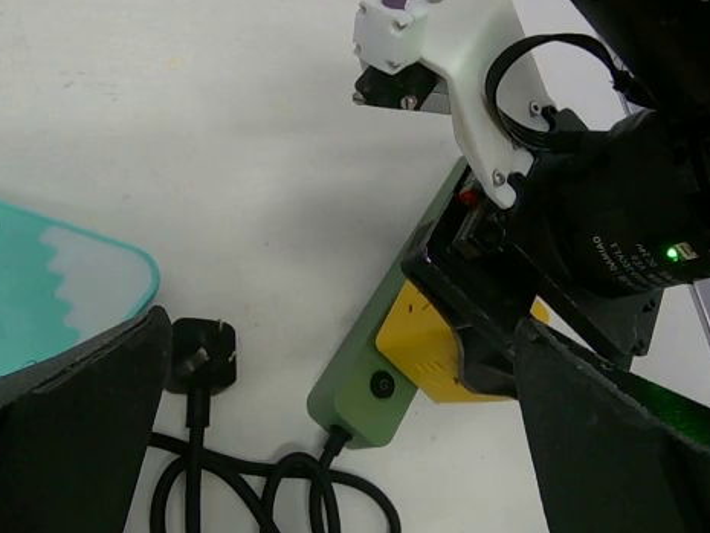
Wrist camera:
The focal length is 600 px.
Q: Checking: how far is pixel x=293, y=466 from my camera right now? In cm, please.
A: 32.1 cm
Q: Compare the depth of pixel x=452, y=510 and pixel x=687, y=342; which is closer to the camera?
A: pixel x=452, y=510
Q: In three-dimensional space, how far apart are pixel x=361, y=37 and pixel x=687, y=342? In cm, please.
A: 54.9 cm
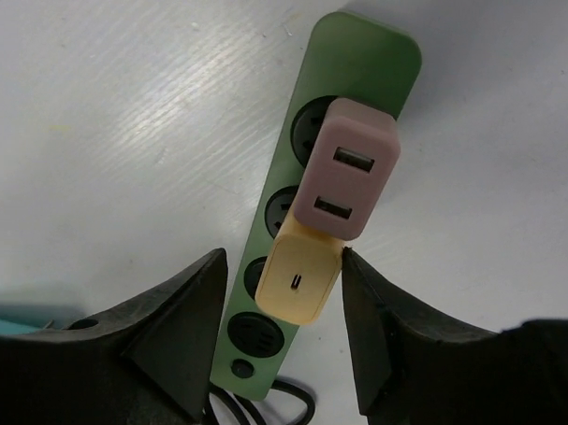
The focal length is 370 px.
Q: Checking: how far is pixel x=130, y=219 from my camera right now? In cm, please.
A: 23.3 cm
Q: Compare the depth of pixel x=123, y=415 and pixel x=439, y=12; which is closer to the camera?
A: pixel x=123, y=415
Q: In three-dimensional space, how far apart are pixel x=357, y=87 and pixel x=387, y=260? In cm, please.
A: 11.6 cm
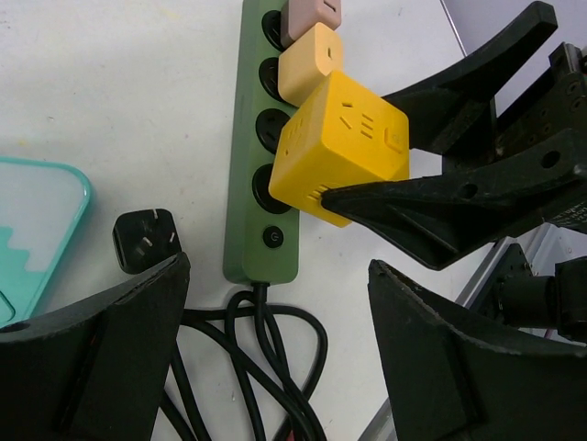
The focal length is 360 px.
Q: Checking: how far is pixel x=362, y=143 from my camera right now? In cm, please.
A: 18.8 cm
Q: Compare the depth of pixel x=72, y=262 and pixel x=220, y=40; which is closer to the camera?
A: pixel x=72, y=262
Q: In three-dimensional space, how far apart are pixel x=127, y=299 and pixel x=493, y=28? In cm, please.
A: 67.8 cm
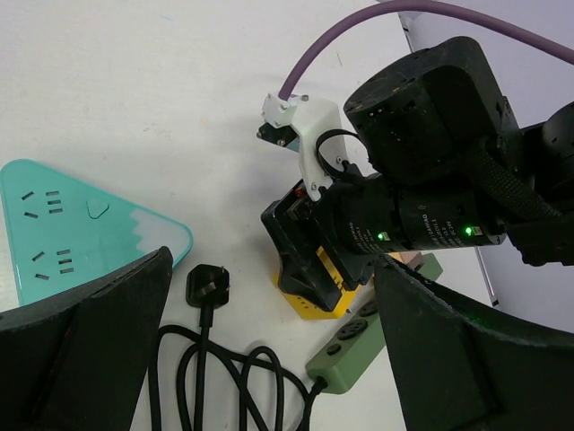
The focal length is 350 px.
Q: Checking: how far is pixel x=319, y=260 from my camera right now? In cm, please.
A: 28.0 cm
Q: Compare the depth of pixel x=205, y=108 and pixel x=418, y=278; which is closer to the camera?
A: pixel x=418, y=278
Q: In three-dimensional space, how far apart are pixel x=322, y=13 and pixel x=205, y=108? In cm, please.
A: 30.8 cm
